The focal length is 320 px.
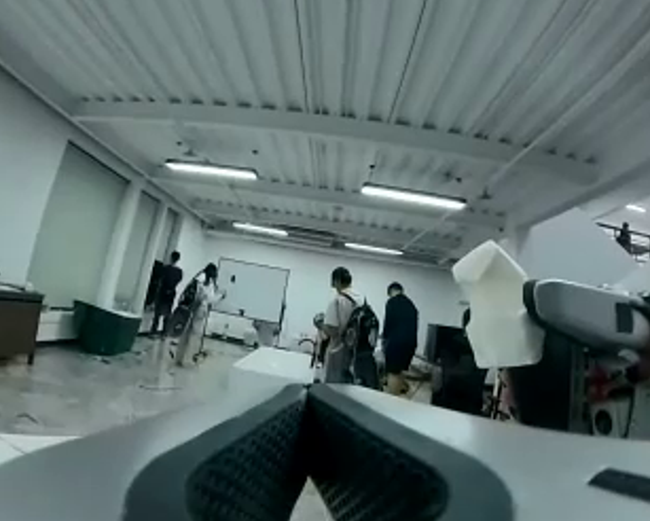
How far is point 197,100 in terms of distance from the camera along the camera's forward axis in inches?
106.76

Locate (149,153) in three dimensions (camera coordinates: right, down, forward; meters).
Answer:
(-2.603, -1.563, 4.161)

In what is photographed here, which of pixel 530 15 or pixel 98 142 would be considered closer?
pixel 530 15

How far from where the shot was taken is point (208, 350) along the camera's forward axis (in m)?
5.040

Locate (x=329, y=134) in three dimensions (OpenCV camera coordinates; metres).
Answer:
(0.045, -1.102, 2.658)

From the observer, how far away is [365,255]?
16.710ft

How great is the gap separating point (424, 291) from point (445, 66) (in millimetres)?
3693

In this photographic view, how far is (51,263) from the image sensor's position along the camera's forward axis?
10.665 feet

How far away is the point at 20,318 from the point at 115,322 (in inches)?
54.27

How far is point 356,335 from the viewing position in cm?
289.4

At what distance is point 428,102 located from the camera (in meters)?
2.330

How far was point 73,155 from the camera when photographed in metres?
3.264

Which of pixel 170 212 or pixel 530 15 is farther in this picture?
pixel 170 212

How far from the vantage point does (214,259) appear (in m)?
5.052

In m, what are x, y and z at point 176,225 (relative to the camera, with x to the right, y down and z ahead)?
(-2.518, -0.571, 5.067)

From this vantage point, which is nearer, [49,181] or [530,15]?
[530,15]

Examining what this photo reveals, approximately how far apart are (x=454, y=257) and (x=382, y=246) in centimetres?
121.3

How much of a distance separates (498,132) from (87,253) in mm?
5247

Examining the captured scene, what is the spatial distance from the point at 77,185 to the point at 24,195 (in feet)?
3.125

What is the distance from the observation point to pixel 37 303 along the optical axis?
100.22 inches

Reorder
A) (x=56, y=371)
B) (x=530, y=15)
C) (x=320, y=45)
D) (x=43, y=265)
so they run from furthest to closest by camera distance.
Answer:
1. (x=43, y=265)
2. (x=56, y=371)
3. (x=320, y=45)
4. (x=530, y=15)

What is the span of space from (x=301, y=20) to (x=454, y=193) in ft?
10.091

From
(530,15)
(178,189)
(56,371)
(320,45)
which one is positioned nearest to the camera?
(530,15)
